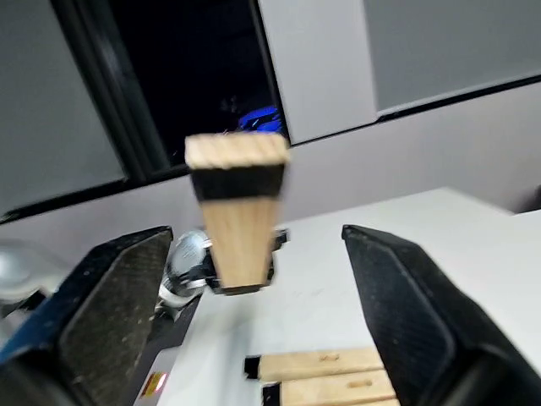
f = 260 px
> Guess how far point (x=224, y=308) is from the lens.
approx. 22.3 inches
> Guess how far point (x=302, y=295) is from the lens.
approx. 21.1 inches
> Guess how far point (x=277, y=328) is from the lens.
approx. 18.6 inches
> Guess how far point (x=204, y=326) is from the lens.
approx. 20.9 inches
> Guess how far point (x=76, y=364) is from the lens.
approx. 2.1 inches
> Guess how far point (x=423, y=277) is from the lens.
approx. 2.4 inches
